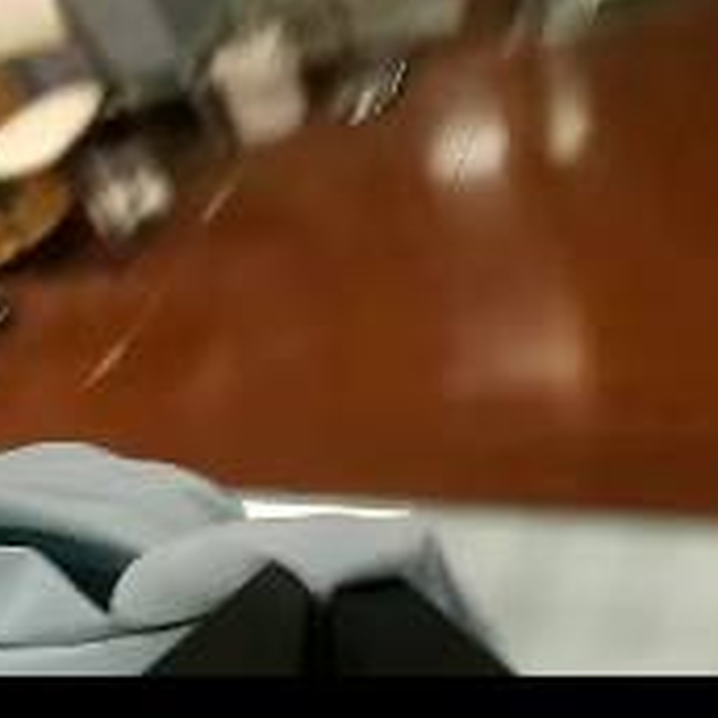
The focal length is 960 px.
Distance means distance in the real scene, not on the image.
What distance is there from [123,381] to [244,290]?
0.543ft

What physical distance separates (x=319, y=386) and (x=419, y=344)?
10.0 centimetres

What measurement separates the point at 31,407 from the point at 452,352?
1.556 ft

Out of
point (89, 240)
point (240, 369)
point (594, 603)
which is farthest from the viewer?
point (89, 240)

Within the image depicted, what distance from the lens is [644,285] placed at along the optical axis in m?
0.835

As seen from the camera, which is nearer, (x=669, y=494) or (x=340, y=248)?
(x=669, y=494)

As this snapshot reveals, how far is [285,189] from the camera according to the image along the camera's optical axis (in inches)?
46.41

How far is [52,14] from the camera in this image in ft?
4.504

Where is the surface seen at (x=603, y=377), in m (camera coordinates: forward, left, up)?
(0.774, -0.195, -0.015)

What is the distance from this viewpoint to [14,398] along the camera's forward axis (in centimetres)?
104.8

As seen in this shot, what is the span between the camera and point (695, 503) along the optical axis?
66.4cm

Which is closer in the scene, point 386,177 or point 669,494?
point 669,494

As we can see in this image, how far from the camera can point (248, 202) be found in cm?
118.8

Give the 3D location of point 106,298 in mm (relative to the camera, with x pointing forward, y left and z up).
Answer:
(1143, 305, 73)

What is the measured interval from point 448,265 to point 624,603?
41.8 cm

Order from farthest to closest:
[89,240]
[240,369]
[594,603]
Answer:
[89,240] → [240,369] → [594,603]

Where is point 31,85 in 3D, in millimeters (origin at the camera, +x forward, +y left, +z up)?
(1489, 514, 429)

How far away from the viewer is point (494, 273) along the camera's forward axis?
0.918 m

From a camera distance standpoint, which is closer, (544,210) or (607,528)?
(607,528)

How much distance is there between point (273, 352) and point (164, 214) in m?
0.393

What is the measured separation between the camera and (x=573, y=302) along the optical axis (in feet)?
2.791

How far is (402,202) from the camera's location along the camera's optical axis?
3.494 ft

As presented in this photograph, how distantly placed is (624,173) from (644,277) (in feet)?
0.548
